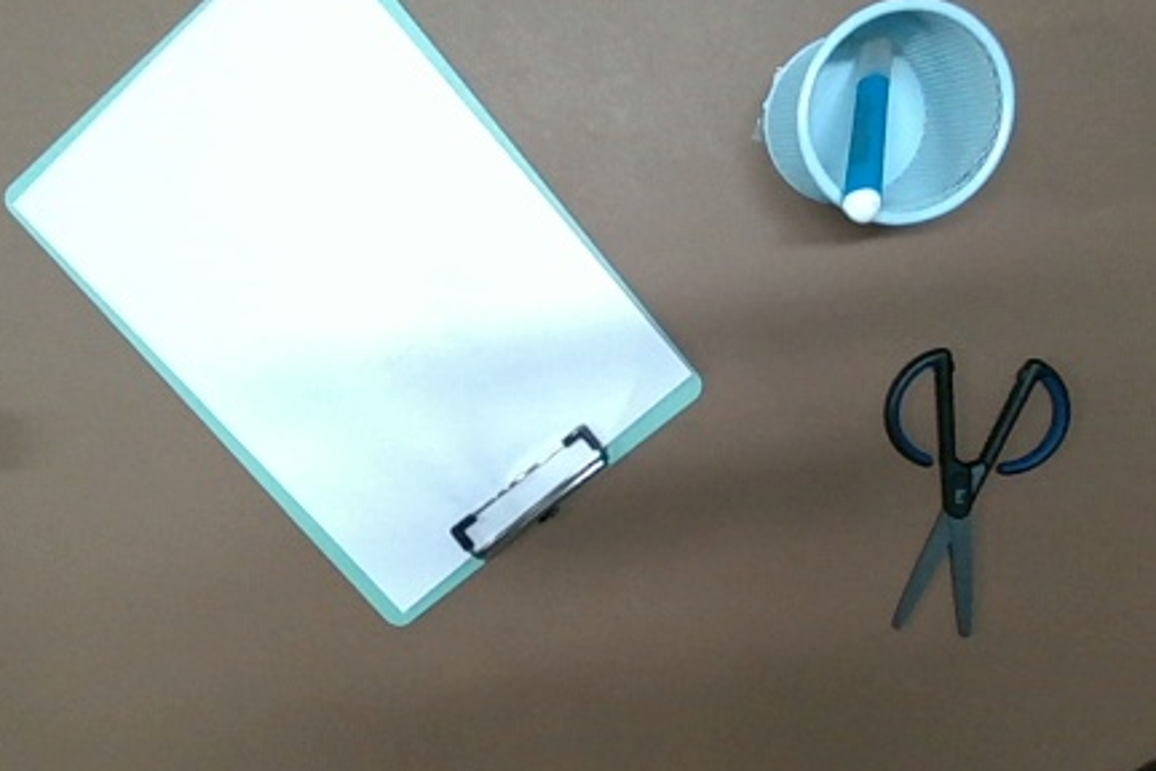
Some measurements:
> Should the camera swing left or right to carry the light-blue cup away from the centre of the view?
left
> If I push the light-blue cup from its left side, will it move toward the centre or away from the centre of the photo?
away from the centre
